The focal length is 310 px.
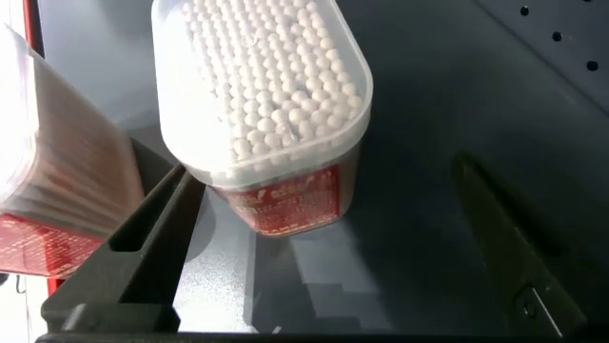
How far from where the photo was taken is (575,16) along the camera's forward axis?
0.533 feet

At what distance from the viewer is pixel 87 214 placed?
123 mm

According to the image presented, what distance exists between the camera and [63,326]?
63 millimetres

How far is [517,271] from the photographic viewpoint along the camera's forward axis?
8.3cm

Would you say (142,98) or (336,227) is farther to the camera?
(142,98)

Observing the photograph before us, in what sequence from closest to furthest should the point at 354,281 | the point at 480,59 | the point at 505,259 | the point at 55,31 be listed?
the point at 505,259 < the point at 354,281 < the point at 480,59 < the point at 55,31

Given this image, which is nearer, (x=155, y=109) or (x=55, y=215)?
(x=55, y=215)

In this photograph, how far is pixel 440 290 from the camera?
0.445 feet

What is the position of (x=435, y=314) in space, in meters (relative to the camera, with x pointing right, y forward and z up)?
(0.057, 0.133, -0.060)

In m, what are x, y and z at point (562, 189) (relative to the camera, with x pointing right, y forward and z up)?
(0.123, 0.145, -0.008)

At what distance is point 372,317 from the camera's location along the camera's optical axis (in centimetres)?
13.7

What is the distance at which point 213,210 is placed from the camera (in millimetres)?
171

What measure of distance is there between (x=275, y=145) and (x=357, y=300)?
0.088 meters

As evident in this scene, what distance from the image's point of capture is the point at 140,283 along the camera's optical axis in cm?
7.5

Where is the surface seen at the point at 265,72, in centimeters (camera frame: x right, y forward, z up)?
(-1.2, 10.3, 3.3)

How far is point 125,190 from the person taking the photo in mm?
157

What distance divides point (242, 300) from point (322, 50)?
117mm

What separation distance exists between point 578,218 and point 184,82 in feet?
0.579

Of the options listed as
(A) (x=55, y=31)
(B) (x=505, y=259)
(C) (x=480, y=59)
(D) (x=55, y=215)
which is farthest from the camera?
(A) (x=55, y=31)

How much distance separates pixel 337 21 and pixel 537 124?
0.422 ft

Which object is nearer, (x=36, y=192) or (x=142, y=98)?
(x=36, y=192)

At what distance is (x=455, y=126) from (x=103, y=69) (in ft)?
0.782

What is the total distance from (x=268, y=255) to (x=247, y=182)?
71 mm
